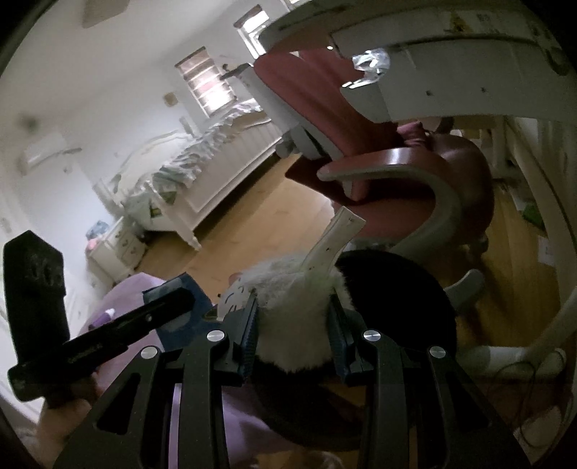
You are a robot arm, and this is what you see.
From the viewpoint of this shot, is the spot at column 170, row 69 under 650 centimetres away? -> Yes.
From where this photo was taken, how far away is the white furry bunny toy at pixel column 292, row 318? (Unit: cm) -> 9.7 centimetres.
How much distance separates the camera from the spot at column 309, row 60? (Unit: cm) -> 33.6 centimetres.
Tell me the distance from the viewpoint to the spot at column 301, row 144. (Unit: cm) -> 47.0 centimetres.
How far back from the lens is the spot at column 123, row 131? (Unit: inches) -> 99.8 inches.
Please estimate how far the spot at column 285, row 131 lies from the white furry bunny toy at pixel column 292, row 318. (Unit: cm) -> 60.0 centimetres.
